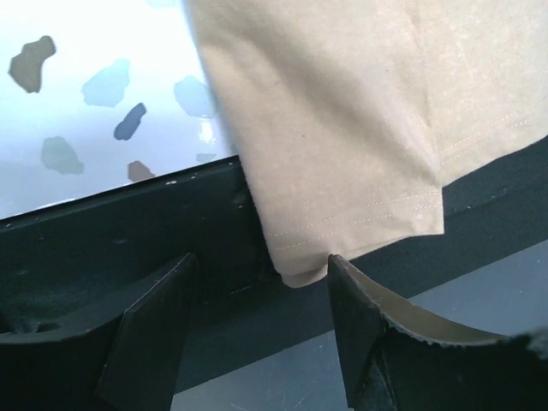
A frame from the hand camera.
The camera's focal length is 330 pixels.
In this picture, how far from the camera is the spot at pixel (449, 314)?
Approximately 22.3 cm
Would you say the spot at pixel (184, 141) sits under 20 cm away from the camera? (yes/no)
Yes
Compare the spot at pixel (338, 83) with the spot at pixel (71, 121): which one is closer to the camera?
The spot at pixel (71, 121)
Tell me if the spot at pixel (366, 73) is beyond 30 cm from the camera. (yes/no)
No
